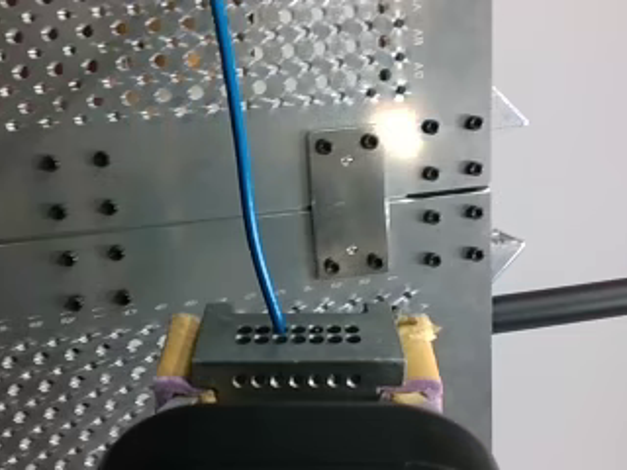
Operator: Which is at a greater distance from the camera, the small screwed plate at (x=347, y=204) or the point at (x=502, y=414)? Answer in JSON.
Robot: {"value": "point at (x=502, y=414)"}
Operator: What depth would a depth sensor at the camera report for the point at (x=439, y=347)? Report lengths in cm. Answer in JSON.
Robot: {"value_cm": 43.0}
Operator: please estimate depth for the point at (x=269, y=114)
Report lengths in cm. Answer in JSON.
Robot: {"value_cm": 37.8}
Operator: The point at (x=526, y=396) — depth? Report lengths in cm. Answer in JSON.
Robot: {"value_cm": 49.8}
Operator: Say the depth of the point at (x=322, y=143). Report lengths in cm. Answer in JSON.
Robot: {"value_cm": 38.1}
